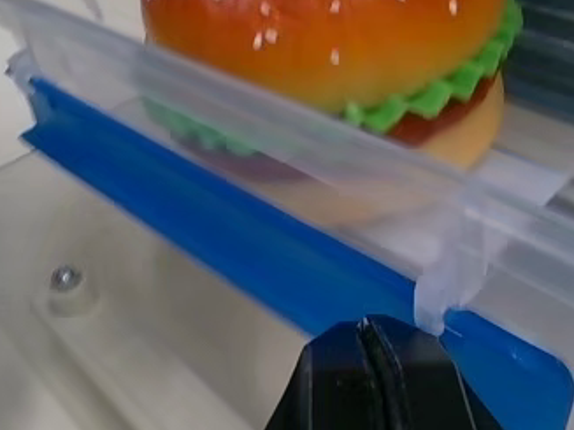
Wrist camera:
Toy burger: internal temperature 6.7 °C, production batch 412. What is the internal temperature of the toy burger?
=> 6.7 °C
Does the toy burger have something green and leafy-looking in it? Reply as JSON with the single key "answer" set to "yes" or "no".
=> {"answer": "yes"}
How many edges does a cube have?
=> A cube has 12 edges.
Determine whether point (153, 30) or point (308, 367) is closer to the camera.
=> point (308, 367)
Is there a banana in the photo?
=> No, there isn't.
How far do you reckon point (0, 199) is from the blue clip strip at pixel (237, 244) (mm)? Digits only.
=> 184
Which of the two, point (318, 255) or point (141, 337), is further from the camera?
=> point (141, 337)
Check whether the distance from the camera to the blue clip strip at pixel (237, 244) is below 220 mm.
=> yep
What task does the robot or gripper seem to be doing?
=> It seems to be reaching toward a clear plastic bin or drawer that holds a toy burger, perhaps to open or move it.
